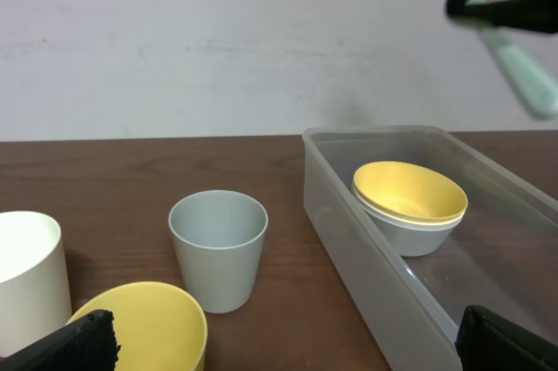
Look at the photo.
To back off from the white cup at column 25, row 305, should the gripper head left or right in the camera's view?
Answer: right
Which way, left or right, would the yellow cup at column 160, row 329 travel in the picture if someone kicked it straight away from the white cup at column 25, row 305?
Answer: right
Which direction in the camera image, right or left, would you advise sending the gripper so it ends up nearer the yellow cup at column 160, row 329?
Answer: left
